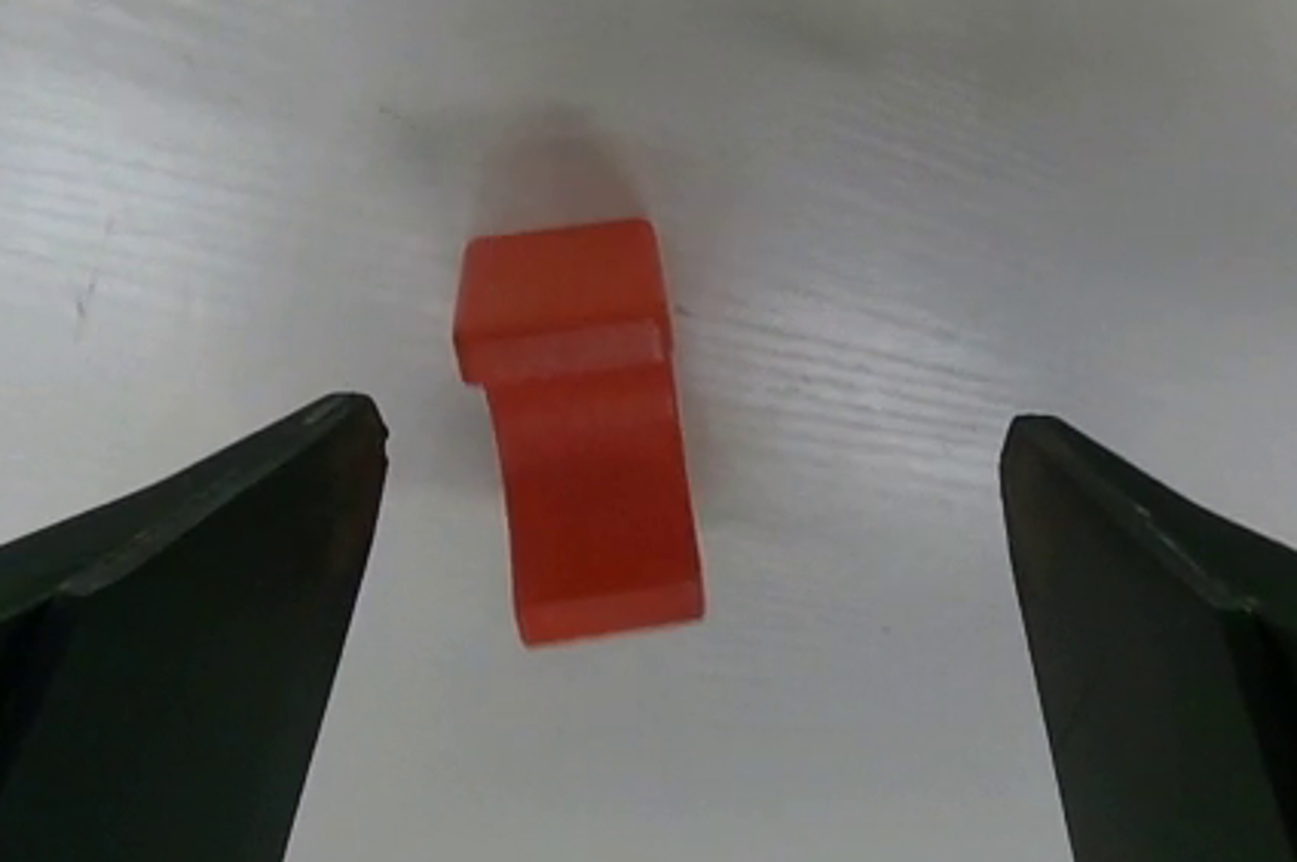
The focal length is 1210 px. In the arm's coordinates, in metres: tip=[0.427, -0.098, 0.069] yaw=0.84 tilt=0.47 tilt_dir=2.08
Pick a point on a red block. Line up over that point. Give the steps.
Red block: pixel (561, 313)
Spot straight below the gripper: (666, 349)
Offset right in the image ≈ -0.015 m
Offset up in the image ≈ 0.006 m
Image right, in the arm's axes = (cos(yaw), sin(yaw)) = (cos(0.84), sin(0.84)) = (0.667, 0.745)
Image up, in the arm's axes = (-sin(yaw), cos(yaw)) = (-0.745, 0.667)
Move = offset right × image right + offset up × image up = -0.015 × (0.667, 0.745) + 0.006 × (-0.745, 0.667) = (-0.014, -0.007) m
Goal = tip + move = (0.427, -0.098) + (-0.014, -0.007) = (0.413, -0.105) m
Length of the move = √((-0.014)² + (-0.007)²) = 0.016 m
Lined up to begin with (within 0.02 m)? 0.016 < 0.02, so yes
